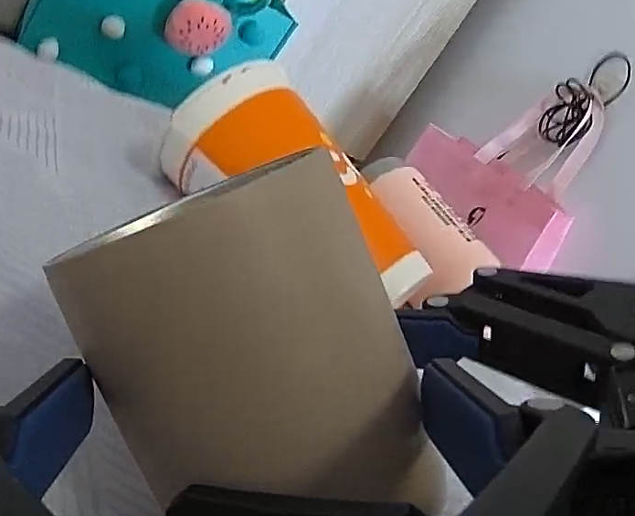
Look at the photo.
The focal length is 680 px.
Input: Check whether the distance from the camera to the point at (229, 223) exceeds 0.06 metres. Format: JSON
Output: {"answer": true}
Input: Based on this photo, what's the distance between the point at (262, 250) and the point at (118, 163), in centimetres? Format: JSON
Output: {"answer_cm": 23.7}
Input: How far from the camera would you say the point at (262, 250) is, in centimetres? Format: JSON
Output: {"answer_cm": 12.6}
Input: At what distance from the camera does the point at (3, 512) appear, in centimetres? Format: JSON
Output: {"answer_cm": 6.8}
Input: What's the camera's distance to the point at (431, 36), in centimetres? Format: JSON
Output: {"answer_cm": 118.0}
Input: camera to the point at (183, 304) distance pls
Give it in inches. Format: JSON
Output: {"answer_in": 4.9}
